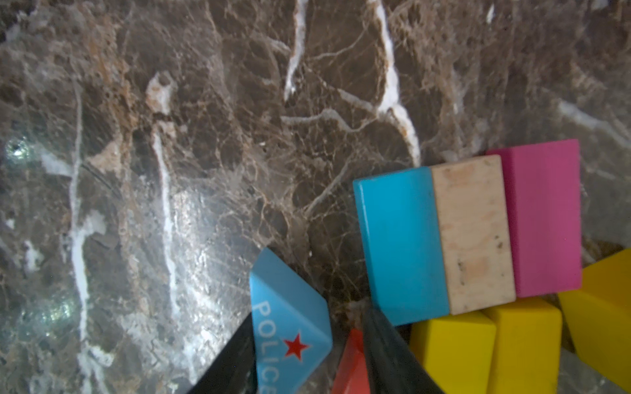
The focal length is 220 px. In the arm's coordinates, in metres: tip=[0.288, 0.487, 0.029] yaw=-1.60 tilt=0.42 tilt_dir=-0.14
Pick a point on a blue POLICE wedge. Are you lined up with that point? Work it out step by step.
Blue POLICE wedge: at (287, 303)
Where the gripper would land: (316, 321)
Error right in the picture ~ -0.011 m
Error up in the picture ~ 0.017 m
Picture right, in the arm's axes = (cos(yaw), sin(yaw)) = (cos(-1.60), sin(-1.60)) = (-0.029, -1.000)
Picture up, in the arm's axes = (-sin(yaw), cos(yaw)) = (1.000, -0.029)
Move = error right * picture right + error up * picture up = -0.011 * (-0.029, -1.000) + 0.017 * (1.000, -0.029) = (0.017, 0.011) m
Target = tip + move = (0.288, 0.487) + (0.017, 0.011) = (0.305, 0.498) m
Distance to move = sqrt(0.017**2 + 0.011**2) = 0.02025 m
Lined up (within 0.02 m)? 0.02025 >= 0.02, so no
